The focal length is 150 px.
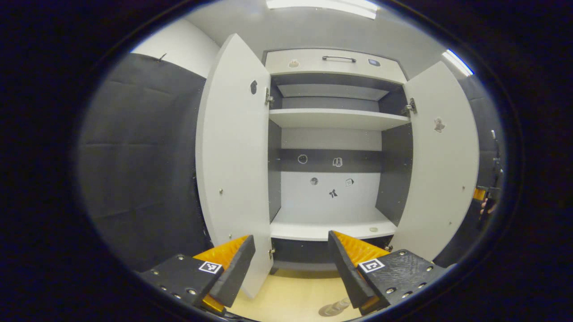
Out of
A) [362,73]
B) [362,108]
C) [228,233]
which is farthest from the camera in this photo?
[362,108]

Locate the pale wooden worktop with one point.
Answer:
[291, 298]

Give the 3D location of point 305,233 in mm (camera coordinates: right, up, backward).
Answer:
(72, -292, -470)

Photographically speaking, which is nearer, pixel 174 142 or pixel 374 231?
pixel 374 231

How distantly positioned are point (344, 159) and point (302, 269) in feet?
2.086

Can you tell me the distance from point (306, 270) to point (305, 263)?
0.151 feet

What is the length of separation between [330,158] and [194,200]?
38.86 inches

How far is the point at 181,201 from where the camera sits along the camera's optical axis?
0.765 m

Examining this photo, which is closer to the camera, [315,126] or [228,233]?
[228,233]

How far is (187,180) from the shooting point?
84.6 cm

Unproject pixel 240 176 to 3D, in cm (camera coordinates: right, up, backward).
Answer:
(-9.4, -3.0, -28.0)

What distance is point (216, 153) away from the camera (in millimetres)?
202

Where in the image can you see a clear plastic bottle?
(333,307)

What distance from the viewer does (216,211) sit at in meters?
0.195

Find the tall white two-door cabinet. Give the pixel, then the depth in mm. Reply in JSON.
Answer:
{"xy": [333, 133], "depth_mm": 645}

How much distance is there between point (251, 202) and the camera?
0.328m

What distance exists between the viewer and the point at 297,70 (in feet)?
1.277

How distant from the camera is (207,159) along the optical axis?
181 millimetres

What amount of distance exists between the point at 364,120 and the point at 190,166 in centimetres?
109.7

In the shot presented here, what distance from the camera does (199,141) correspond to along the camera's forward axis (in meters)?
0.169
